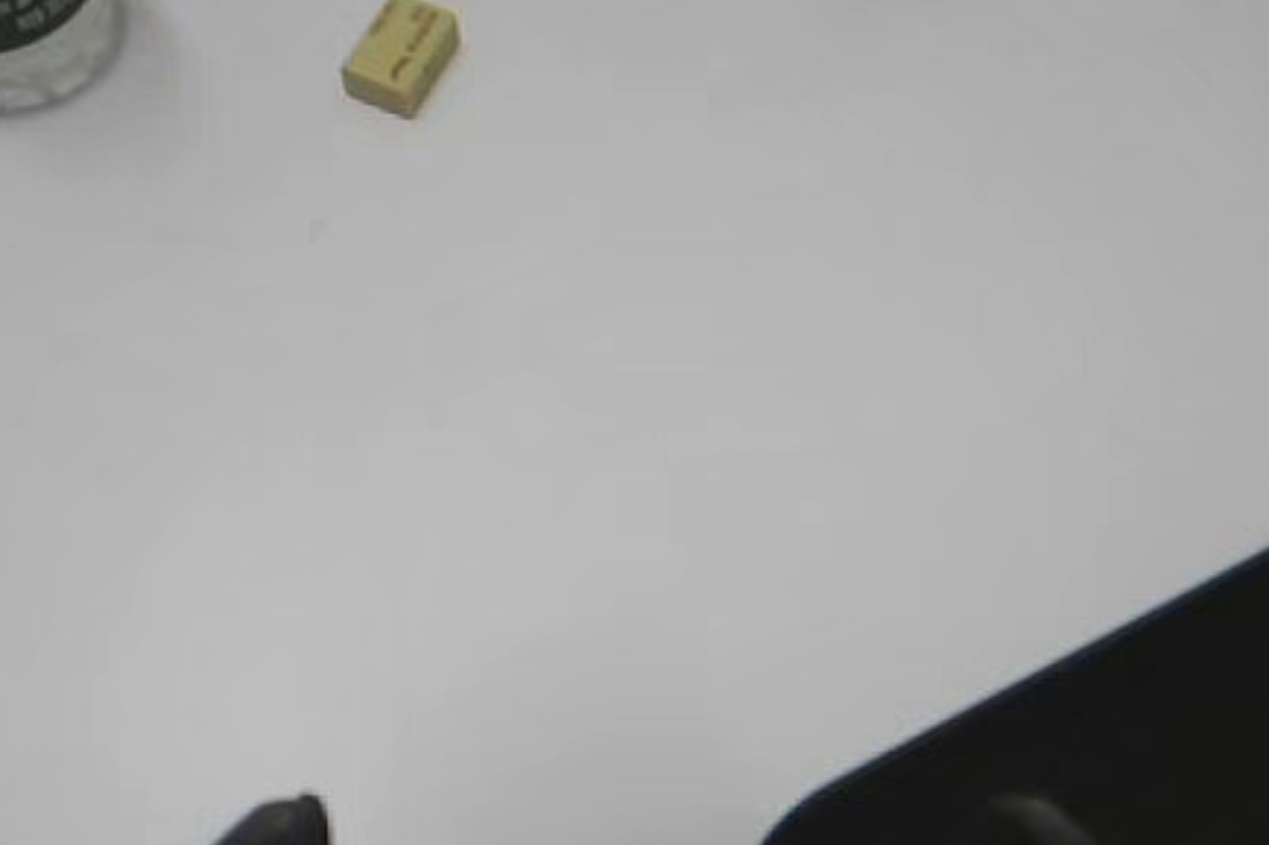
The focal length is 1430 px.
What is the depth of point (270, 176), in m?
0.398
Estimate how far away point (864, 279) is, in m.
0.388
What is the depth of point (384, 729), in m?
0.332
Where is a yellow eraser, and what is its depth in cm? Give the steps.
Position in the image: (410, 42)
Edges: (371, 105), (433, 6)
Size in the image = √((433 - 371)² + (105 - 6)²) = 117 px
True size ≈ 3.4 cm
Depth = focal length × true size / size in the image = 1430 × 3.4 / 117 = 41.6 cm
